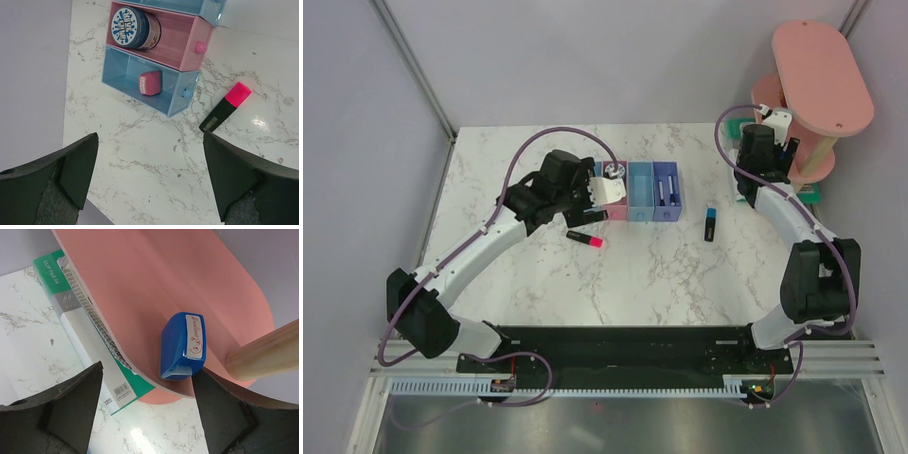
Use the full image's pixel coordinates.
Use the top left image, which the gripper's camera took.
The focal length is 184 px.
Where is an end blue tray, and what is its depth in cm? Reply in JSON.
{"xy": [126, 70], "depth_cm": 41.3}
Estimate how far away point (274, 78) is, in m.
0.267
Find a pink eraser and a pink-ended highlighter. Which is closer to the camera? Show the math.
Pink eraser: pixel (151, 81), depth ~ 33.7 cm
Pink-ended highlighter: pixel (225, 106), depth ~ 29.8 cm
Depths: 29.8 < 33.7
Answer: pink-ended highlighter
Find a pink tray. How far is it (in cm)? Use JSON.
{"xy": [180, 40], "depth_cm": 33.2}
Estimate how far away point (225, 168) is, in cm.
10.3
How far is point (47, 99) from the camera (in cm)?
53.1
